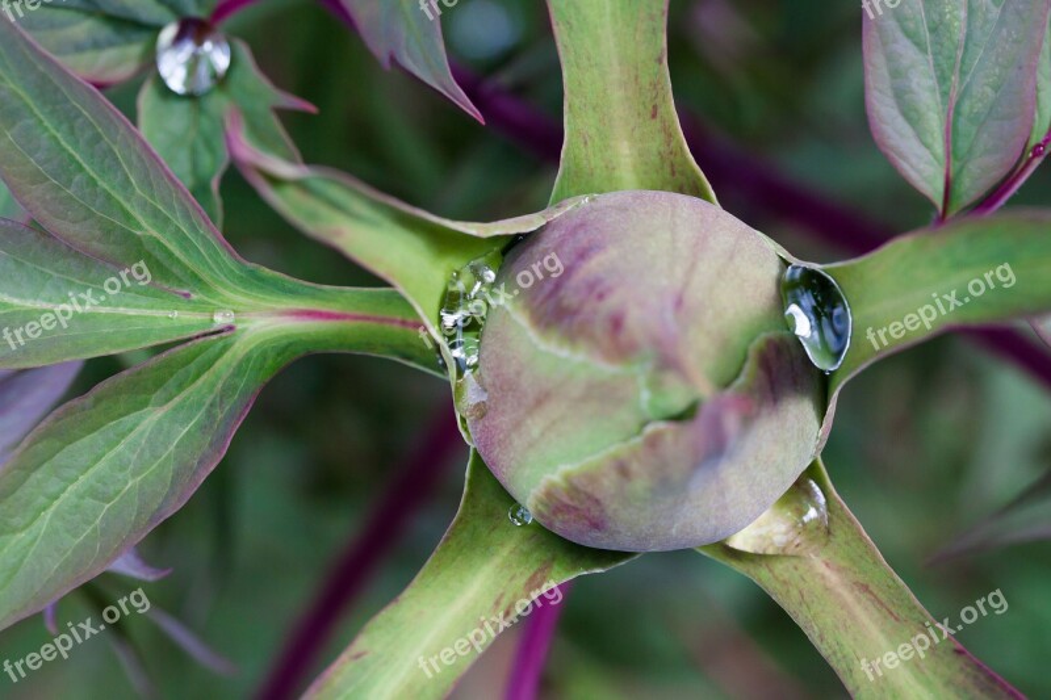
breadth of the cluster of water droplets @ (468, 331) = 0.003 m.
the cluster of water droplets @ (468, 331) → the flower bud @ (645, 376) length = 0.023 m.
gripper opening for the flower bud @ (645, 376) = 0.027 m.
longest extent of the cluster of water droplets @ (468, 331) = 0.014 m.
the cluster of water droplets @ (468, 331) distance to camera = 0.131 m.
the flower bud @ (645, 376) z distance from camera = 0.113 m.
